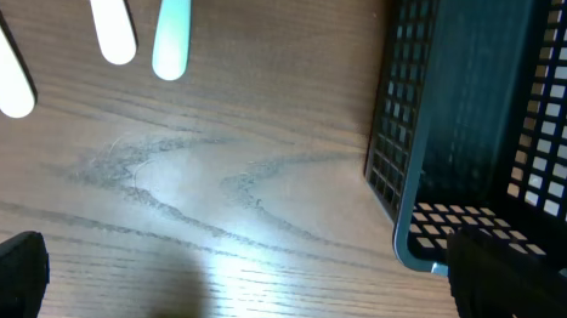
The black basket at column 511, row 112 closer than 5 in to the fingertips? No
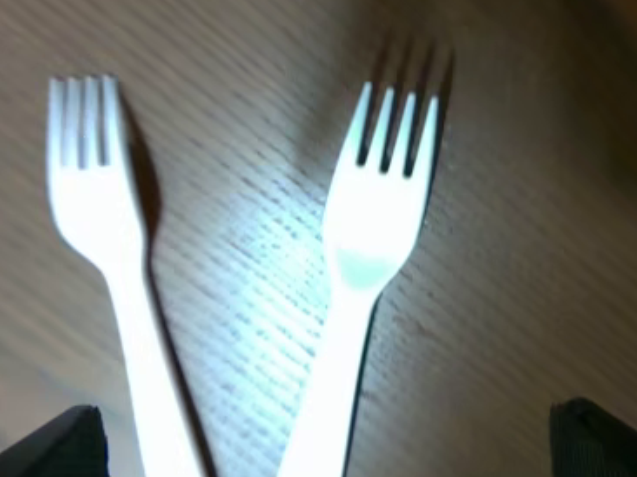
The fork at column 91, row 185 closer than 7 in to the fingertips? Yes
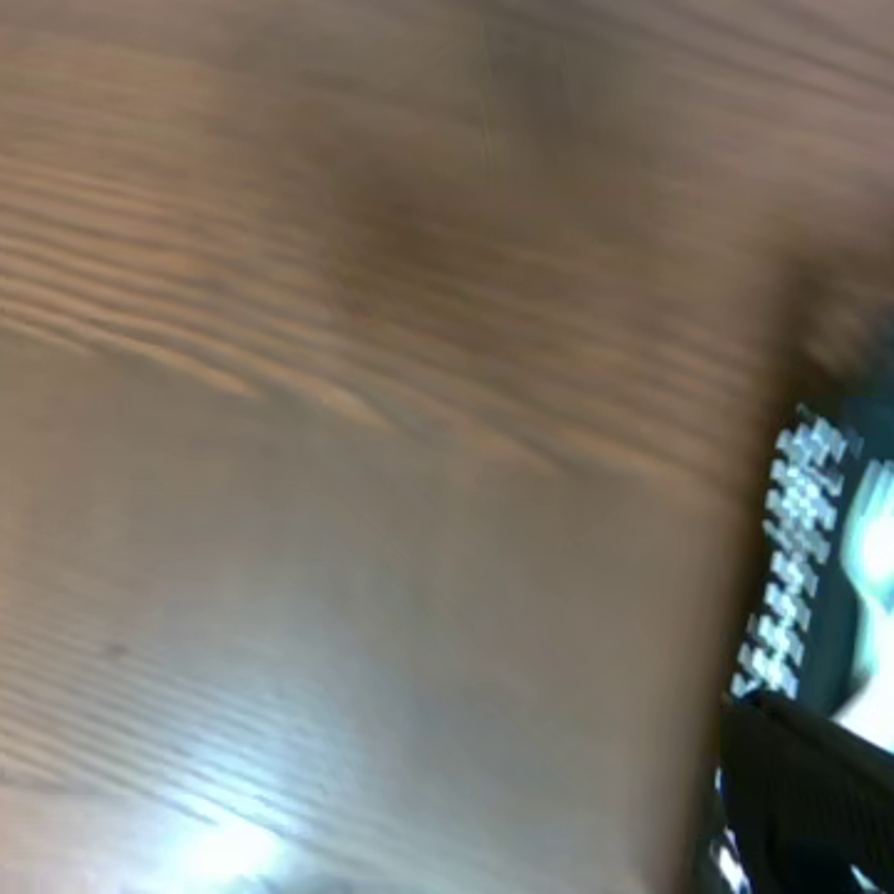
The fork closer than 10 in to the fingertips? No
